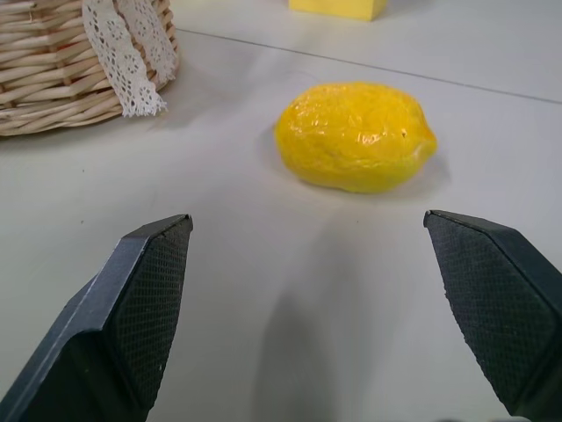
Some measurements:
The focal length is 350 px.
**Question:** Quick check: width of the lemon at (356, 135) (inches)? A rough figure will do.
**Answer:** roughly 3 in

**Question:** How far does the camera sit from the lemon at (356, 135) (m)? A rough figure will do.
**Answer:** Estimated at 0.15 m.

